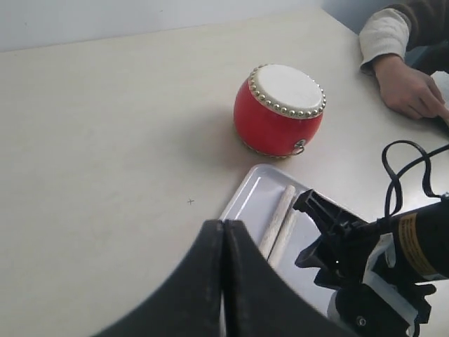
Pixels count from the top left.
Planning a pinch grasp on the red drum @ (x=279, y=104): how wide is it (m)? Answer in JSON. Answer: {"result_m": 0.127}
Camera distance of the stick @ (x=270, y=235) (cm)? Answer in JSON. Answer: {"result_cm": 44.9}
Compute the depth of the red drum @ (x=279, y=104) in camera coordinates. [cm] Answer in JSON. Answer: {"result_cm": 47.4}
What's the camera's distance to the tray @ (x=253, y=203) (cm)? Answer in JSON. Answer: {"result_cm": 47.9}
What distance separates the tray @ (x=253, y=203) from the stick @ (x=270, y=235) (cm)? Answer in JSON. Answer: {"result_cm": 5.1}
